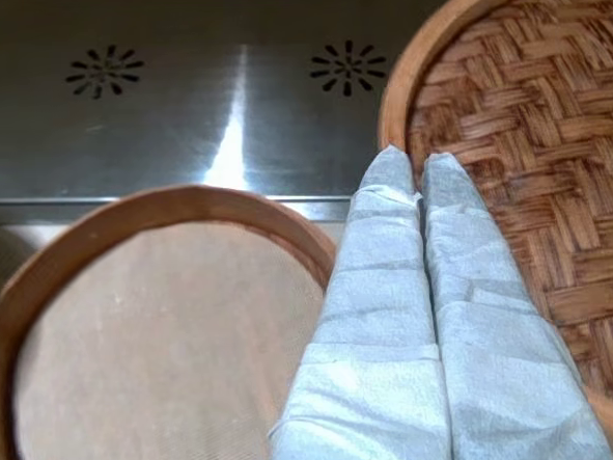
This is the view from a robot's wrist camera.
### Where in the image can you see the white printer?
I can't find the white printer in this picture.

### Where in the image do you see a steel drain panel, and how far from the camera (in meters)?
(x=159, y=91), 0.72 m

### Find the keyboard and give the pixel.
The camera can't see the keyboard from here.

